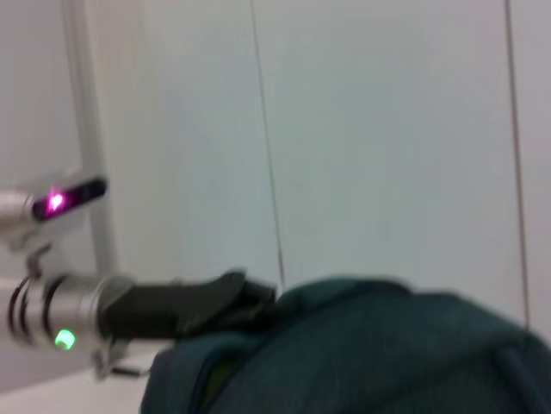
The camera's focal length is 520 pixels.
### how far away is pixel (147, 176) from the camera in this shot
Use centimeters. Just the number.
99.5

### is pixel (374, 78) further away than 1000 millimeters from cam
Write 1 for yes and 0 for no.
0

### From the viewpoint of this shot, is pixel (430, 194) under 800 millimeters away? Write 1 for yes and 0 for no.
1

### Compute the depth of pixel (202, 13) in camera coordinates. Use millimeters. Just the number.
764

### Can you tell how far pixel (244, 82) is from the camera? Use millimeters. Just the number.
717

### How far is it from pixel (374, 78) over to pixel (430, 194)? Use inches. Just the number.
5.3

